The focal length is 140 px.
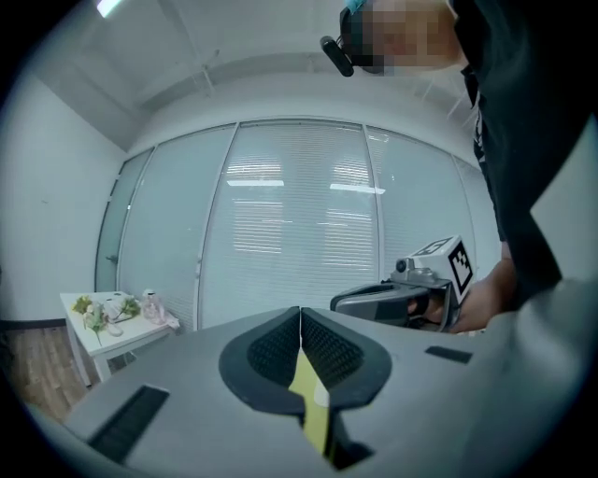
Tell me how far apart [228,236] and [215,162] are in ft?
2.065

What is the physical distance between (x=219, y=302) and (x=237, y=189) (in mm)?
755

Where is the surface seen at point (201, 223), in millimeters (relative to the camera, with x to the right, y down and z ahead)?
(-653, -95, 839)

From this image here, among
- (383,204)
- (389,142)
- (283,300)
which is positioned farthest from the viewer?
(389,142)

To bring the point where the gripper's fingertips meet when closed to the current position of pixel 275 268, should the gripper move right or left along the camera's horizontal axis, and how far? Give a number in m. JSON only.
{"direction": "left", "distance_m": 0.142}

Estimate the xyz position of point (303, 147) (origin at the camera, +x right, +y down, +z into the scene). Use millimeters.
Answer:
(37, -676, 953)

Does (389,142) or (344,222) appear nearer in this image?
(344,222)

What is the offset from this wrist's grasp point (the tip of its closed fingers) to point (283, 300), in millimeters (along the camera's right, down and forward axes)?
(-92, 304, 652)

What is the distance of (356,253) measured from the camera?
31.40 inches

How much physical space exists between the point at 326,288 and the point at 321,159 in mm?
869

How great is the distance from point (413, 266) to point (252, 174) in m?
1.019

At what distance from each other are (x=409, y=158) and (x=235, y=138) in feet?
4.878

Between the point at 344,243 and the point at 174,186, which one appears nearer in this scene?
the point at 344,243

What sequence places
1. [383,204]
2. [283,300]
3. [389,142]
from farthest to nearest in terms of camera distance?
[389,142]
[383,204]
[283,300]

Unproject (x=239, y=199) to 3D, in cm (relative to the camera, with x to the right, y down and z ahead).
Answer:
(-39.0, -25.6, 88.0)

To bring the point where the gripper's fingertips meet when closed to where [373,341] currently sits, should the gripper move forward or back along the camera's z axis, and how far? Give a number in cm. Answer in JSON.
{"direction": "back", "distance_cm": 5.3}

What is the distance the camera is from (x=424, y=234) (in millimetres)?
794

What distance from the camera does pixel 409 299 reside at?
11.8 centimetres

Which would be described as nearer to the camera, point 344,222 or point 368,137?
point 344,222

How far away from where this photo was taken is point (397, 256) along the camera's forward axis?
776 mm

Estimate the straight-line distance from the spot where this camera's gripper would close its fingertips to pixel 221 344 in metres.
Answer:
0.071

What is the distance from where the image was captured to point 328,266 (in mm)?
791

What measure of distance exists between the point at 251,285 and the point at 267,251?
0.722ft

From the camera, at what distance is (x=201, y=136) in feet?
3.348

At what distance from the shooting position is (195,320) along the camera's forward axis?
710mm

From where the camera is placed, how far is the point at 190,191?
894mm

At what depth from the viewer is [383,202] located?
2.775 feet
